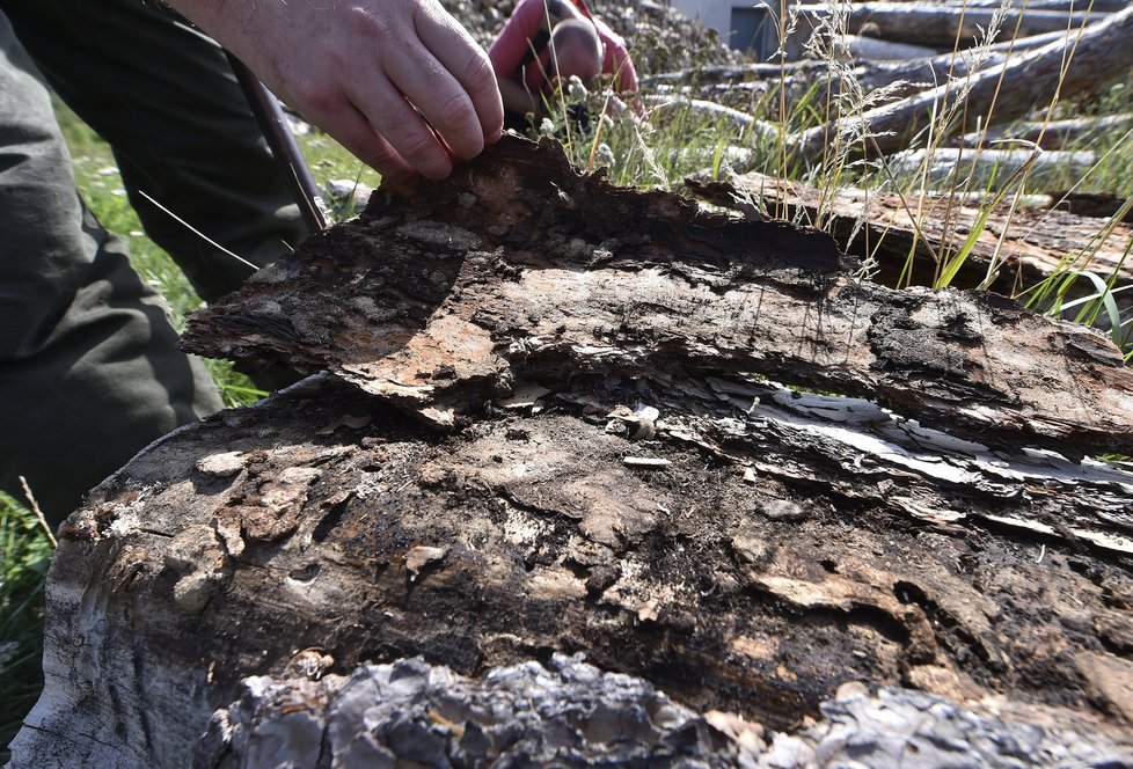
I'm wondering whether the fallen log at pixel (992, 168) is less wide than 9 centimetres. No.
